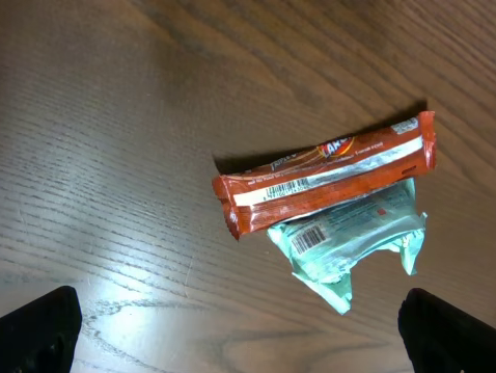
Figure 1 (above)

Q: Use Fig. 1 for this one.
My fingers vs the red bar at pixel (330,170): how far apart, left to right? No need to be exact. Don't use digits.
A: Right seven centimetres
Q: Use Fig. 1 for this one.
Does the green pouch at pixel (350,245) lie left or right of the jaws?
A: Right
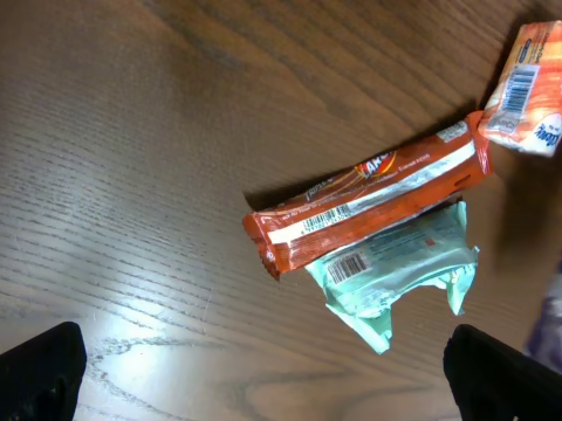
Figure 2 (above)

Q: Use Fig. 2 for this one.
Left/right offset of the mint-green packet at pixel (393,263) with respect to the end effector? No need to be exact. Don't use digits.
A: Right eight centimetres
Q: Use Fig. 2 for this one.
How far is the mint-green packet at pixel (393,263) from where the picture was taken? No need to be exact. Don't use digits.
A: Twenty-four centimetres
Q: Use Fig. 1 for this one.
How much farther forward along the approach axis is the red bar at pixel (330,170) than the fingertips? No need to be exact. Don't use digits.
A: Fifteen centimetres
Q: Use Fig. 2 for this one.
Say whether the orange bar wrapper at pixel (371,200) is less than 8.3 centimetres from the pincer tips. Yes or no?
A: No
